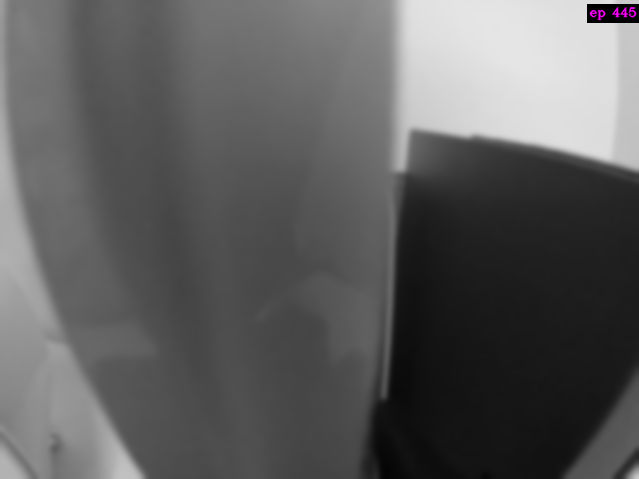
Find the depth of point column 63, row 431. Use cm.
approximately 28 centimeters

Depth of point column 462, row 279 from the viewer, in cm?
approximately 14 centimeters

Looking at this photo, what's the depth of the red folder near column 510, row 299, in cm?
approximately 10 centimeters

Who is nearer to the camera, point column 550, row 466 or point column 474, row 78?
point column 550, row 466

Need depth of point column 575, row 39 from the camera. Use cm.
approximately 33 centimeters

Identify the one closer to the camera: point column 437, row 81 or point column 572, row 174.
point column 572, row 174

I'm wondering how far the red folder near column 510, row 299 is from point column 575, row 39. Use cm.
approximately 48 centimeters

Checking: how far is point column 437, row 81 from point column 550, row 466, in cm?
approximately 39 centimeters

